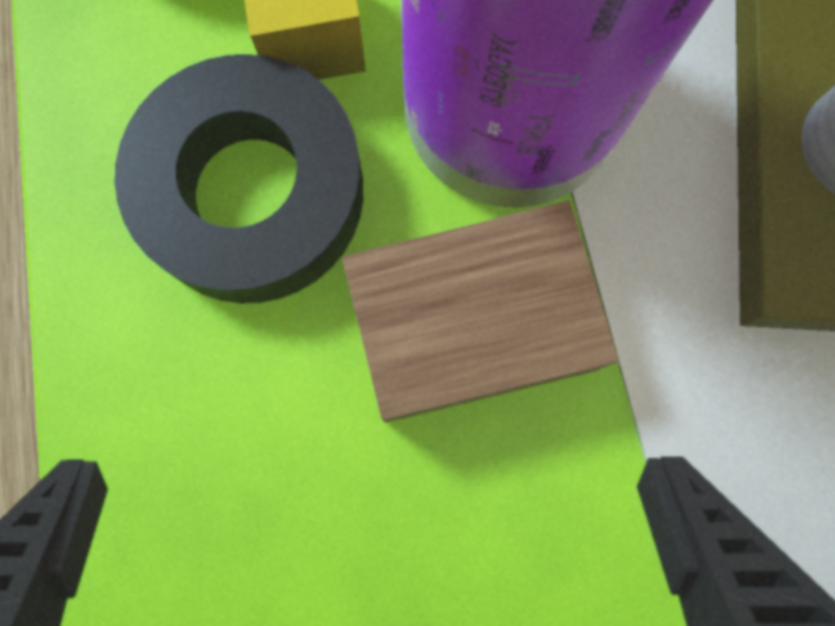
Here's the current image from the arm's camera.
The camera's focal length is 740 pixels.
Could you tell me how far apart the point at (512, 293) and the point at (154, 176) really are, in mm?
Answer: About 97 mm.
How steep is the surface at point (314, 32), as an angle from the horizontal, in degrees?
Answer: About 90°.
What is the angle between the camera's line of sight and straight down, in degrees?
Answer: About 10°.
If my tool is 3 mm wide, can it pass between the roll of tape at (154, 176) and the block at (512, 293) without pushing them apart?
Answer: Yes.
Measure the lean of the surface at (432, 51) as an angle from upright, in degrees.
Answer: About 0°.
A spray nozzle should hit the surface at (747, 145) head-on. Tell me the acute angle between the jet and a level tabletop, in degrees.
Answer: About 0°.
